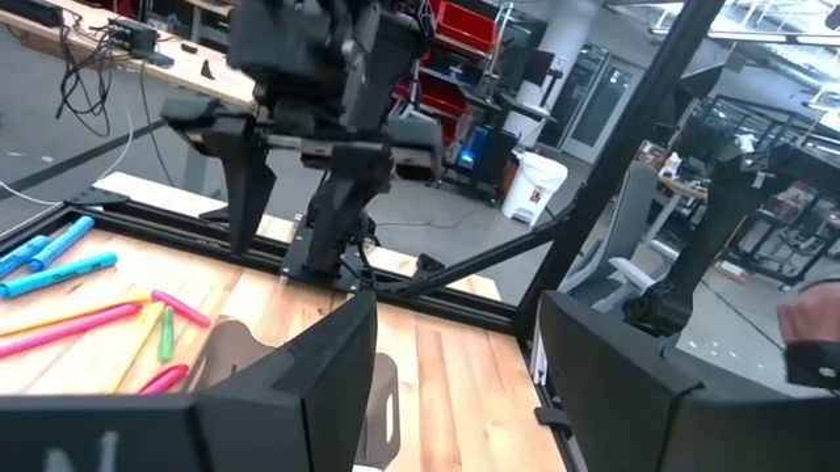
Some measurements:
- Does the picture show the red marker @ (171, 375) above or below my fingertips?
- The red marker @ (171, 375) appears below the fingertips in the picture.
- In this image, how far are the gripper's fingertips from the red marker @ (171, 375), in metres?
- Looks like 0.448 m.
